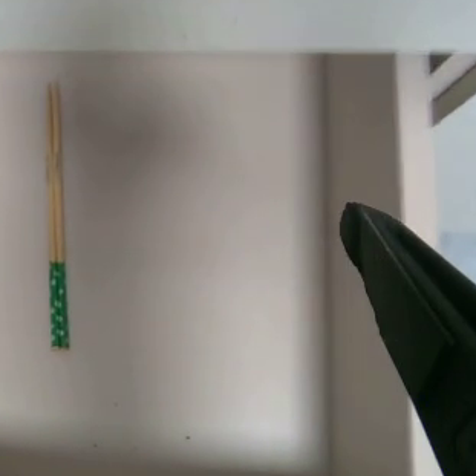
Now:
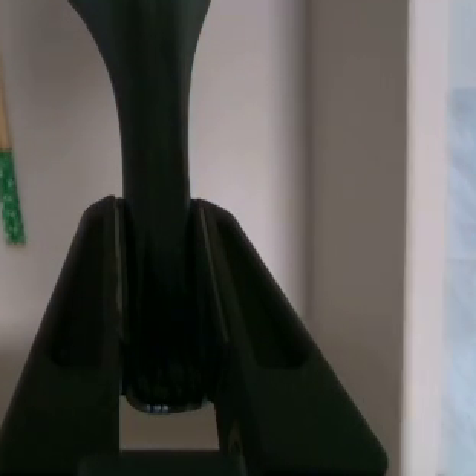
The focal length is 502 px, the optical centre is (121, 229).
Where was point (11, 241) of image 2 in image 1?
[56, 344]
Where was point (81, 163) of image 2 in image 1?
[124, 279]
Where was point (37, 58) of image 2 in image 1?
[94, 189]
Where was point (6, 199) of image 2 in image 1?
[56, 305]
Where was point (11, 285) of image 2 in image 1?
[51, 386]
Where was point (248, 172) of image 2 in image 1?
[274, 298]
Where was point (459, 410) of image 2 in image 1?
out of view
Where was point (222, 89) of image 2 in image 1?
[252, 224]
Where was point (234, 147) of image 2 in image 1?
[261, 275]
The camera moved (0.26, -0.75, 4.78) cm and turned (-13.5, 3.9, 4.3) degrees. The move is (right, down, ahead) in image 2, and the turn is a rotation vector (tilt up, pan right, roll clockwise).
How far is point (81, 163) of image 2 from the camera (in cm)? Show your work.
Match in image 1: (124, 279)
Lens distortion: small
With the camera's turn undone = (124, 279) rotated by (13.5, -3.9, -4.3) degrees = (89, 161)
Disparity in x = 89 - 81 = 8 px, too small to triangulate
Depth by eye ≈ 36.9 cm
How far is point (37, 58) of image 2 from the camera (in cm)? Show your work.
Match in image 1: (94, 189)
Lens distortion: small
With the camera's turn undone = (94, 189) rotated by (13.5, -3.9, -4.3) degrees = (50, 68)
Disparity in x = 50 - 37 = 13 px
Pixels from centre = 50 - 121 = -71 px
Depth = (focal length * move right - pixels from centre * move ahead) / disparity = (502 * 0.26 - (-71) * 4.78) / 13 = (130.52 - (-339.38)) / 13 = 469.9 / 13 = 36.1 cm
